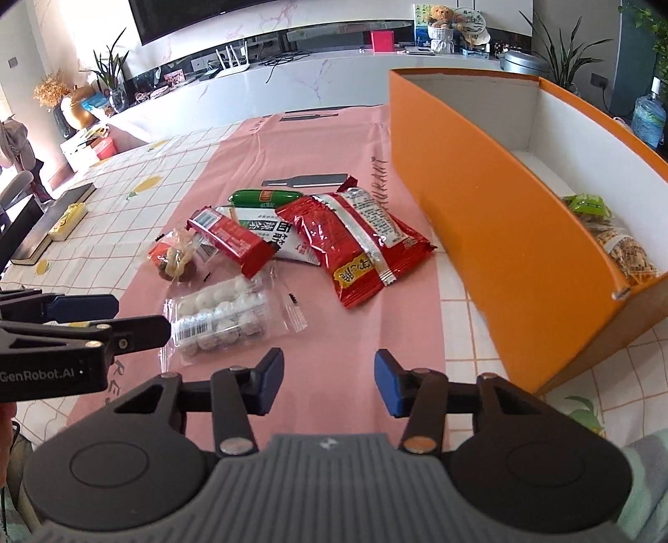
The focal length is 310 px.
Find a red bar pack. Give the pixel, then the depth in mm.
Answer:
(230, 240), 246 mm

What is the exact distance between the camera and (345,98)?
1.471m

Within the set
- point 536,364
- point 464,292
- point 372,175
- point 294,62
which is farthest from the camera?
point 294,62

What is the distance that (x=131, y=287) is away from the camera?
271mm

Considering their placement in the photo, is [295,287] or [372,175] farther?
[372,175]

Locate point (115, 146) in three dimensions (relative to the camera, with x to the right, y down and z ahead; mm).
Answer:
(-1525, -952, 1678)

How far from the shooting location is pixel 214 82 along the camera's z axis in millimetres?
1396

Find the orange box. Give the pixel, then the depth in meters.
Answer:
(493, 234), 0.168 meters

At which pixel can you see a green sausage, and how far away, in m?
(265, 197), 0.297 m

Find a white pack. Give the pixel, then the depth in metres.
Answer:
[284, 238], 0.268 metres

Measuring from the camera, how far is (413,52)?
1.264 m

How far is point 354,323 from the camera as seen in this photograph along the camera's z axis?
217 mm

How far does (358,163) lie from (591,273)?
299mm

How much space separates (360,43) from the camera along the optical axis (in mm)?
1439

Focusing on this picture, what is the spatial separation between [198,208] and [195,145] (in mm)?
219

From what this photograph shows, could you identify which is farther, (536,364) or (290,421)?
(290,421)

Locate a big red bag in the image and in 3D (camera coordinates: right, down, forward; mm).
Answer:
(355, 242), at (19, -29, 234)

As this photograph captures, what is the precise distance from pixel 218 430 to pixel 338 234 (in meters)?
0.194

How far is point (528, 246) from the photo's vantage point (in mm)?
136

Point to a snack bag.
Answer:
[618,242]

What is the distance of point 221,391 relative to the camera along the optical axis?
8.0 centimetres

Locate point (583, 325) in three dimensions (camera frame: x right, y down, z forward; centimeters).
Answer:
(11.0, 1.9, 10.2)

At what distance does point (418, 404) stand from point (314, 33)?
1.981 m
